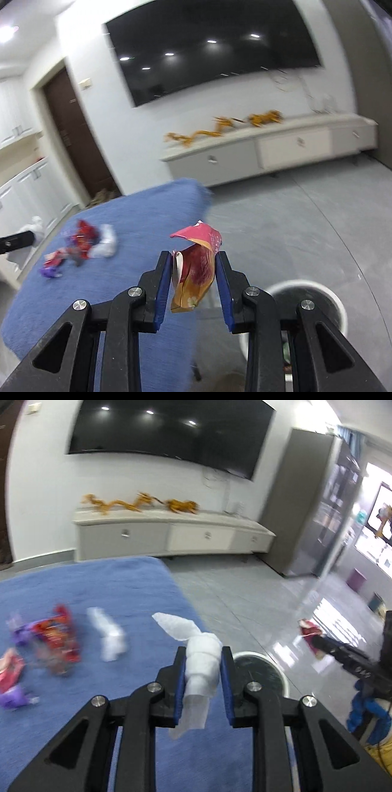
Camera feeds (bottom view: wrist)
Is distance camera to the crumpled white tissue at (199, 666) smaller than 8 cm? No
Is distance camera to the blue rug at (86, 593) smaller than 20 cm? No
Is distance camera to the low white cabinet at (171, 536) smaller than 60 cm? No
Is distance camera to the surface at (159, 524) smaller than 70 cm? No
Is distance camera to the white wad at (107, 638) smaller than 10 cm? No
